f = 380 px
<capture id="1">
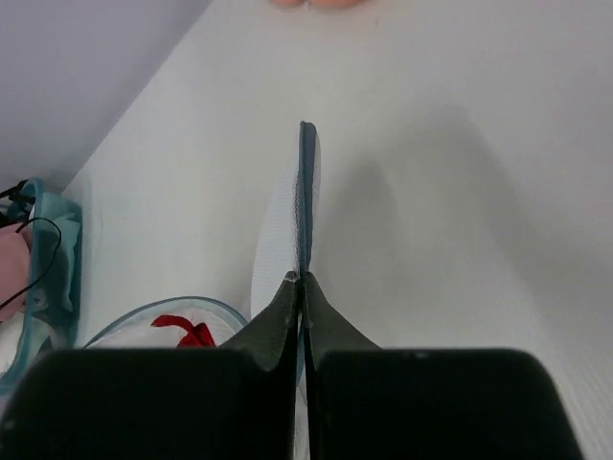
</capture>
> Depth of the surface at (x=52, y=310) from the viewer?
60.6 centimetres.
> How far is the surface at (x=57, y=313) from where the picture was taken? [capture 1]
61.3 centimetres.
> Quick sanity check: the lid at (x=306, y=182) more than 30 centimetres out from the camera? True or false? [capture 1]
False.
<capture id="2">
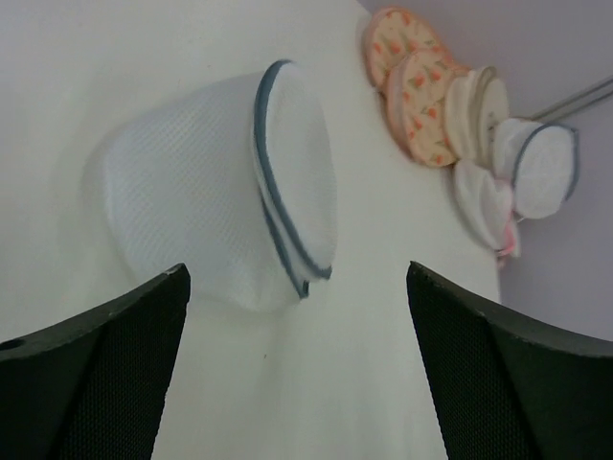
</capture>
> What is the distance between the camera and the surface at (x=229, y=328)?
30.1 centimetres.
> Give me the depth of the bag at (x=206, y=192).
24.7 centimetres.
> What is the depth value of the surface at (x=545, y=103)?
75.7 centimetres.
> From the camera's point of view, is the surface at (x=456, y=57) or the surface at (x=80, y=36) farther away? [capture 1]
The surface at (x=80, y=36).
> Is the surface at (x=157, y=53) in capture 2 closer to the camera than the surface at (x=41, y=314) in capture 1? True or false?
True.
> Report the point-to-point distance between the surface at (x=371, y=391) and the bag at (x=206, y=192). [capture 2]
26.3 centimetres.
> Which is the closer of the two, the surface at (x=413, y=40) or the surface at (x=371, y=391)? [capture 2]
The surface at (x=371, y=391).
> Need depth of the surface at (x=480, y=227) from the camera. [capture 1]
24.7 centimetres.
